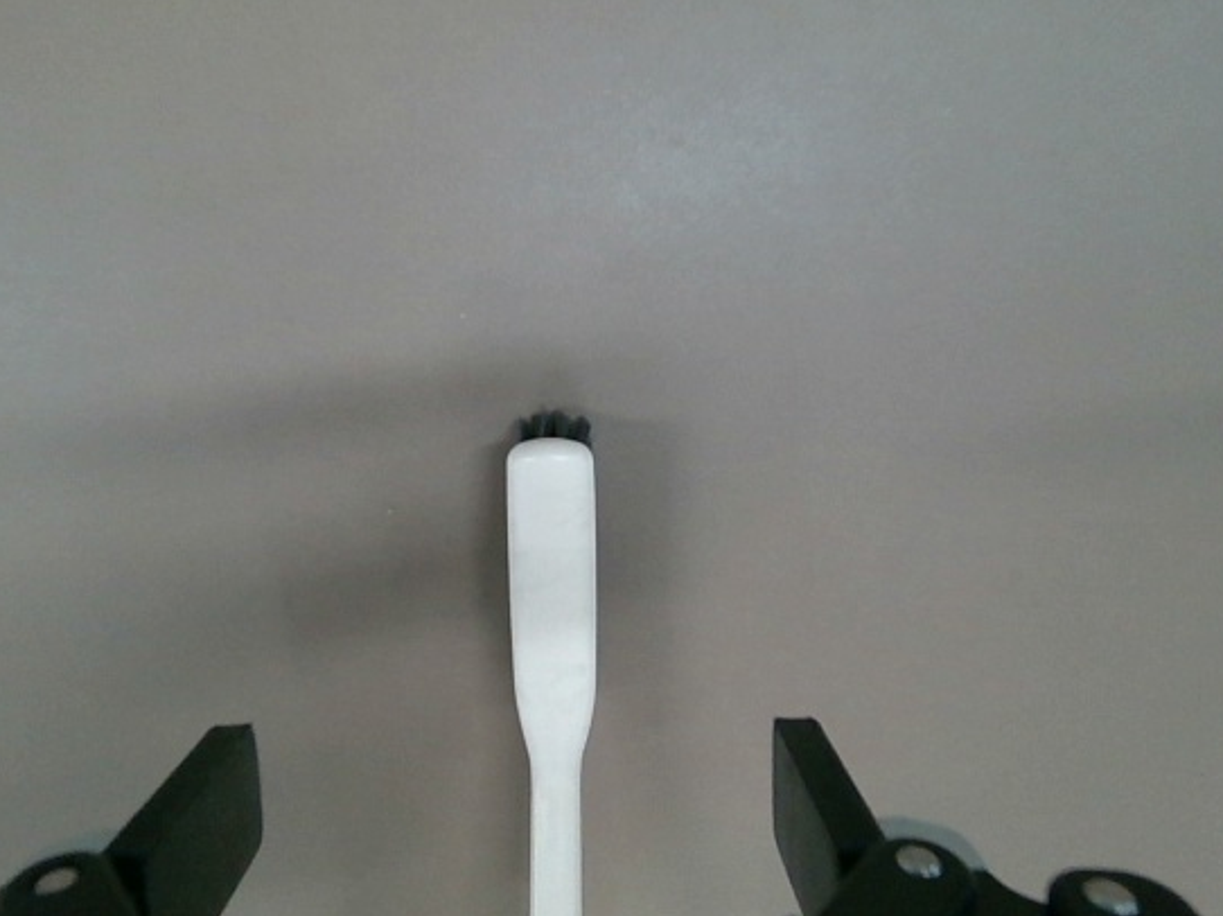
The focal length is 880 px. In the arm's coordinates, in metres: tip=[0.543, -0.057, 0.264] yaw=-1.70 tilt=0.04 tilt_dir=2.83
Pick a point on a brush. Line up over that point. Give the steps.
Brush: pixel (551, 465)
Where the gripper would land: (547, 480)
Gap right in the picture ≈ 0.002 m
Gap up in the picture ≈ 0.007 m
Picture right, in the arm's axes = (cos(yaw), sin(yaw)) = (cos(-1.70), sin(-1.70)) = (-0.129, -0.992)
Picture up, in the arm's axes = (-sin(yaw), cos(yaw)) = (0.992, -0.129)
Move = gap right * picture right + gap up * picture up = 0.002 * (-0.129, -0.992) + 0.007 * (0.992, -0.129) = (0.007, -0.003) m
Target = tip + move = (0.543, -0.057) + (0.007, -0.003) = (0.550, -0.060) m
Distance to move = sqrt(0.007^2 + (-0.003)^2) = 0.008 m
Lined up already (within 0.02 m)? 0.008 < 0.02, so yes
